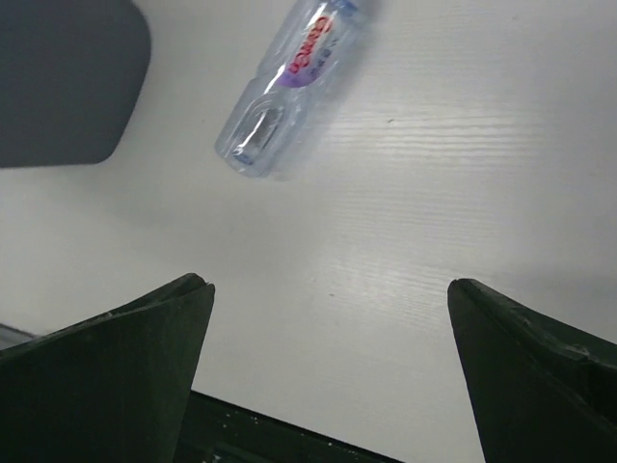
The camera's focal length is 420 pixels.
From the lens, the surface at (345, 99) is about three hundred sixty millimetres away.
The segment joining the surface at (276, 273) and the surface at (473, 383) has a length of three hundred five millimetres.
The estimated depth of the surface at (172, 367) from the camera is one hundred eighteen millimetres.
